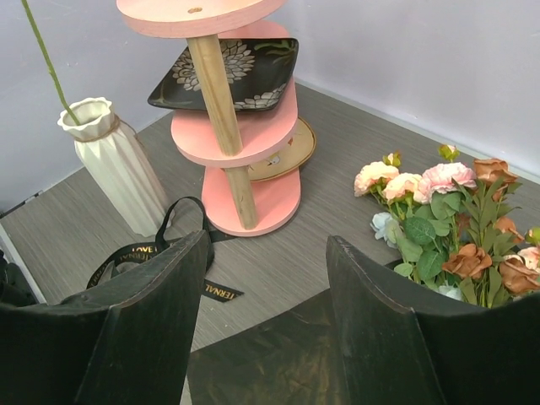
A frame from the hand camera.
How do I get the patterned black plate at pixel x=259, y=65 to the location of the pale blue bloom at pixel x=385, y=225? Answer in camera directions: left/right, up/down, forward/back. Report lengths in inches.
right: 7.7; down: 9.8; back: 0.1

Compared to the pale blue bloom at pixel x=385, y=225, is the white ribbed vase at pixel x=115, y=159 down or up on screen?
up

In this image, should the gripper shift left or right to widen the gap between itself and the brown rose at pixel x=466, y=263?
left

